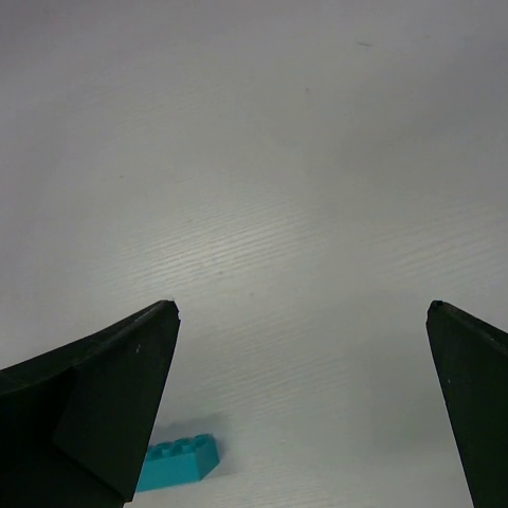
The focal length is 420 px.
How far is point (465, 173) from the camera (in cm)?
28.2
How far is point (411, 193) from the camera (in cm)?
28.9
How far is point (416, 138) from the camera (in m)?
0.292
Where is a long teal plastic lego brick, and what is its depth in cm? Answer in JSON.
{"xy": [184, 460], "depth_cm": 27.5}
